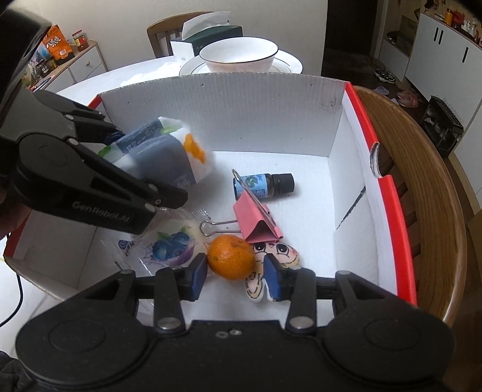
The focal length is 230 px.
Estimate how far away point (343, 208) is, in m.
0.19
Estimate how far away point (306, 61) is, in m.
1.03
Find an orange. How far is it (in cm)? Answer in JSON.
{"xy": [231, 259], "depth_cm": 13.4}
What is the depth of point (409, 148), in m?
0.26
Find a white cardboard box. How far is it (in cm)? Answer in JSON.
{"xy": [308, 127], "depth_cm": 22.5}
